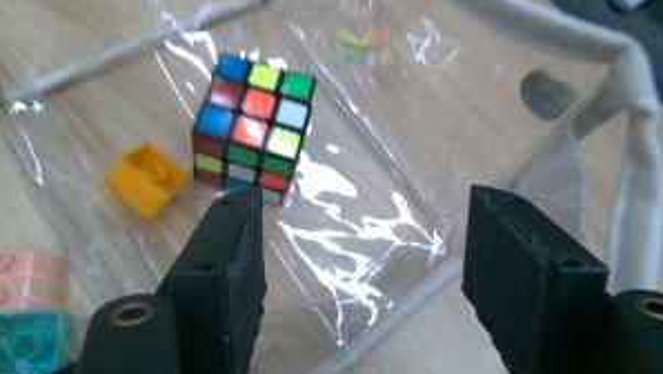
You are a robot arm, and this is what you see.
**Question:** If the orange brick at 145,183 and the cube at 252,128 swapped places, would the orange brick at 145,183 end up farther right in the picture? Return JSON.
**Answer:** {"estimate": "yes"}

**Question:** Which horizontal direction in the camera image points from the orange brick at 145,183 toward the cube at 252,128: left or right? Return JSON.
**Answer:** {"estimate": "right"}

